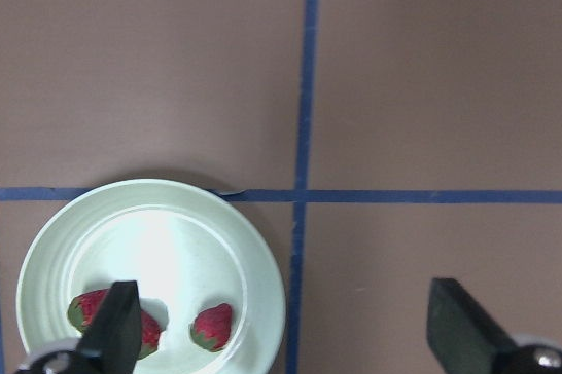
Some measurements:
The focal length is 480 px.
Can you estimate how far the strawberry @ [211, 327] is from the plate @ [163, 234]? About 7.7 cm, straight-line.
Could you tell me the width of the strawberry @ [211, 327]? The strawberry @ [211, 327]: about 2.8 cm.
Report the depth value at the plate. The camera is 36.2 cm from the plate.
